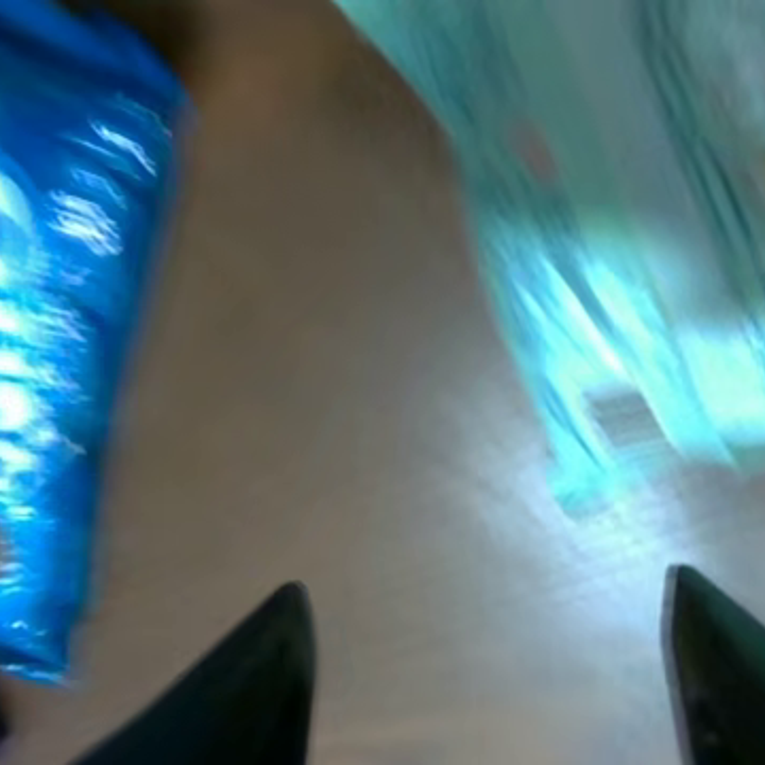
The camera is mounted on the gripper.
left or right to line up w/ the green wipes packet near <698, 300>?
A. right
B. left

A

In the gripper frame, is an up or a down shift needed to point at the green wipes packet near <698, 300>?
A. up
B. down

A

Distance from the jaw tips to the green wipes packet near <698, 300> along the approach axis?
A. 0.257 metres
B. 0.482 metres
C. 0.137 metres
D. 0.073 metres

D

